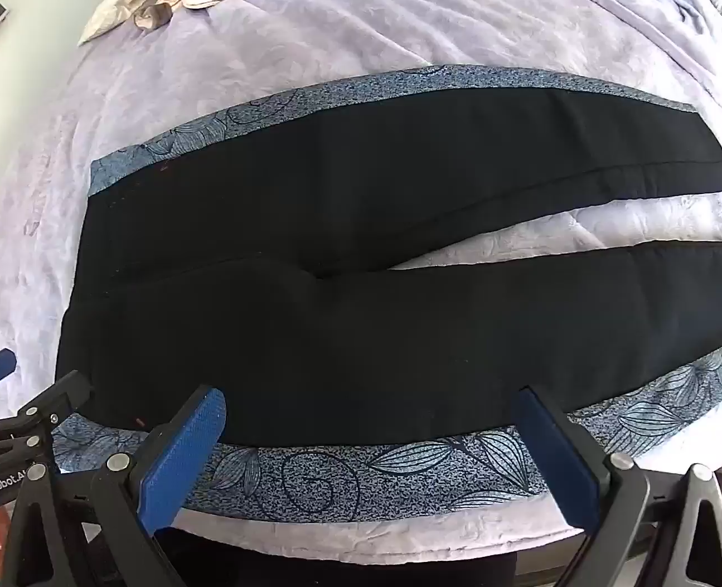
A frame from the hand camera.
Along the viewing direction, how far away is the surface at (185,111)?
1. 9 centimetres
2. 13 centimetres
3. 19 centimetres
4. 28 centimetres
4.
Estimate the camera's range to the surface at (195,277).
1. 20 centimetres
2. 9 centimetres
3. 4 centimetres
1.
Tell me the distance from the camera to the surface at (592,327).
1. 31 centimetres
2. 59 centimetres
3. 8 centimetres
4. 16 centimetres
4.
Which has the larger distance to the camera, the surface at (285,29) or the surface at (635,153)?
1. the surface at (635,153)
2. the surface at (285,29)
2.
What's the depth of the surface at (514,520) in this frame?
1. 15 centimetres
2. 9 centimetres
1.
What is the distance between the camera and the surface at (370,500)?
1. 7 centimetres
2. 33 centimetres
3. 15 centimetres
3.
